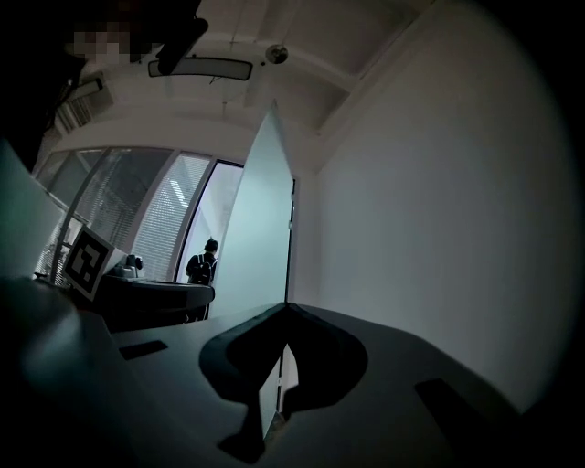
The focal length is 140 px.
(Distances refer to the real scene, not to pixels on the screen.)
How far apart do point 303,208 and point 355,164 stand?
647 millimetres

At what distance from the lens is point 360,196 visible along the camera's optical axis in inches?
34.00

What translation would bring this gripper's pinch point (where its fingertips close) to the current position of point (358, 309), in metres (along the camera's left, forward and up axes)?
(-0.407, 0.593, -0.374)

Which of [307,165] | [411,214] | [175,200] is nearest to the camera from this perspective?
[411,214]

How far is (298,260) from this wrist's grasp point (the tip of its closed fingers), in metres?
1.114

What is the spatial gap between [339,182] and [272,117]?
0.752 metres

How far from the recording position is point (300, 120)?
6.349 ft

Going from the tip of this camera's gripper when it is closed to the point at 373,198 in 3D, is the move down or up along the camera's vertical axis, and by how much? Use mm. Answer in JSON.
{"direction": "up", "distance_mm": 279}

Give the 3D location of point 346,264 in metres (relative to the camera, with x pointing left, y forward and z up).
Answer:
(-0.385, 0.884, -0.194)

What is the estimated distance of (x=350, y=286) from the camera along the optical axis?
0.806m

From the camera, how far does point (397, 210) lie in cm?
58.2

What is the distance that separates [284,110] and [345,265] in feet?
7.932

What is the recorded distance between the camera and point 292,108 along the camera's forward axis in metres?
1.733

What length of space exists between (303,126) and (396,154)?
6.661 feet

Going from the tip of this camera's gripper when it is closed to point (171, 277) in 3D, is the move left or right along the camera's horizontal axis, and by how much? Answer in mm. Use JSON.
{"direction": "left", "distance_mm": 869}

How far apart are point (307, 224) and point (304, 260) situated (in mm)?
368

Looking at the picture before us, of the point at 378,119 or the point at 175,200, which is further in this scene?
the point at 175,200

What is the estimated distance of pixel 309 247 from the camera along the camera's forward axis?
4.217ft

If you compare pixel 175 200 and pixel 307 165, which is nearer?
pixel 175 200

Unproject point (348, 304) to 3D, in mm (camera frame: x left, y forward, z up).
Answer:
(-373, 784, -436)

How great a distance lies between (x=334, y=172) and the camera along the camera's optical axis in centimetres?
125.6

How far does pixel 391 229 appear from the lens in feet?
1.974

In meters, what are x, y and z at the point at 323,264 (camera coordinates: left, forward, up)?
(-0.285, 1.153, -0.247)

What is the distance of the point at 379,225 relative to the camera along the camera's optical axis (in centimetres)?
68.2

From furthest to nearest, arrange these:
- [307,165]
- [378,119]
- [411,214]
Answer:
[307,165]
[378,119]
[411,214]

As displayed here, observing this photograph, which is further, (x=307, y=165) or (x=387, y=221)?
(x=307, y=165)

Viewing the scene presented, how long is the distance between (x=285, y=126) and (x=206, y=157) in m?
1.347
